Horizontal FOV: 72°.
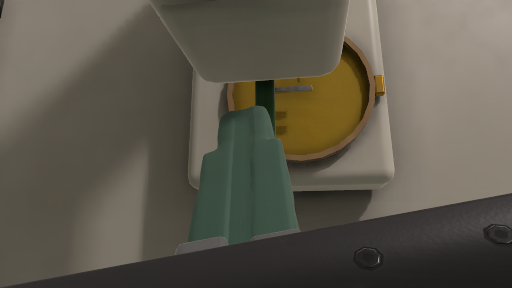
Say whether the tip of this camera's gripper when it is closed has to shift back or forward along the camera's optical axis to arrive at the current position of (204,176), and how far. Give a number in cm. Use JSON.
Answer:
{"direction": "back", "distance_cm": 4.1}

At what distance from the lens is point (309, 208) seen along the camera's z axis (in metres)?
0.30

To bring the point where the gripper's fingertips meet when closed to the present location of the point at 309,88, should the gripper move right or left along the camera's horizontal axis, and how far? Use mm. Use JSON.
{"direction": "right", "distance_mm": 42}

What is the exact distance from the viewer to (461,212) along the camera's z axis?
0.200 ft

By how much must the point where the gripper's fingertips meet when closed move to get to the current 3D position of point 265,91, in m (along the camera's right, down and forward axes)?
(0.009, -0.026, 0.064)

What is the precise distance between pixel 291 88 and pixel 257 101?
53 mm

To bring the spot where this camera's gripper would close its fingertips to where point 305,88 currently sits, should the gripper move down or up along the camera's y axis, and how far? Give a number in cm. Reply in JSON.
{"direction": "up", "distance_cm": 3.4}

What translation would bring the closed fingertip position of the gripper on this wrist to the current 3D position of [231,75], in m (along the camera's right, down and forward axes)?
(-0.010, -0.030, 0.038)

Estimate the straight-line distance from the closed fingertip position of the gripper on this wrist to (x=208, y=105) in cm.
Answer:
14.5

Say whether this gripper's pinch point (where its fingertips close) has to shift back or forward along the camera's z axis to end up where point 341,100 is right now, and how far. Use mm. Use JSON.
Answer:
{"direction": "forward", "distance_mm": 119}

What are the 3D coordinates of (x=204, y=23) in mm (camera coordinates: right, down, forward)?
(-21, -50, 146)

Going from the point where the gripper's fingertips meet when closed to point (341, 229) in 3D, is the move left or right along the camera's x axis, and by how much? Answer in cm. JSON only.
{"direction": "right", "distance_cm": 1.9}

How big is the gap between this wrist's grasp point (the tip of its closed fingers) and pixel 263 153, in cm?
4.1

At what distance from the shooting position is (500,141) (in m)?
0.30

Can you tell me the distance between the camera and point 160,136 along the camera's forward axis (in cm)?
34.5

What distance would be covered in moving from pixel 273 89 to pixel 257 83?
11mm

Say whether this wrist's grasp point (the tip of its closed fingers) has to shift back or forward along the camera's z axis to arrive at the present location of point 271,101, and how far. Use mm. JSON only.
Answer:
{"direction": "forward", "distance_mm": 62}

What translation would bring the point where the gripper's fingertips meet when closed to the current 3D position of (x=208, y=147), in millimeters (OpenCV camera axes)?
(-34, 9, 128)

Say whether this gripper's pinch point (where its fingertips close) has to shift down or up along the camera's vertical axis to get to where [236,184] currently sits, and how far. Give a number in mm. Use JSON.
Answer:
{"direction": "down", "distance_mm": 18}
